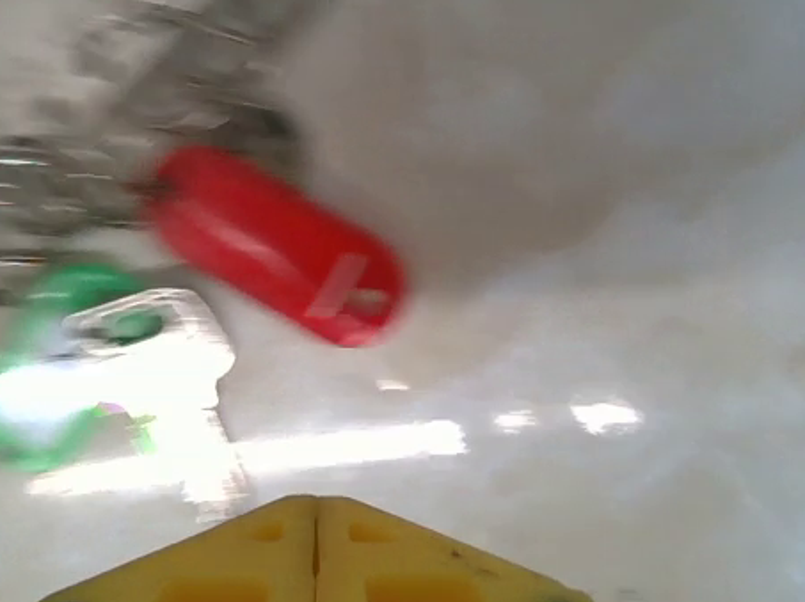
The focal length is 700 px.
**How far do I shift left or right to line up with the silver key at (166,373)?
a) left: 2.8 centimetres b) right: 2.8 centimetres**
a

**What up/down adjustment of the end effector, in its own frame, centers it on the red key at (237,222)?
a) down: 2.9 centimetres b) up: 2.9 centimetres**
b

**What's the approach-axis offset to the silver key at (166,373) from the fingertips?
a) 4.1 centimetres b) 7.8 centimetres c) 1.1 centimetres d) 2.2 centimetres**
a

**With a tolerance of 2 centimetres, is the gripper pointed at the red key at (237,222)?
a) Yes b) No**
b

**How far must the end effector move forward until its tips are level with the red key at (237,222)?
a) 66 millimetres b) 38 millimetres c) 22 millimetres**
b

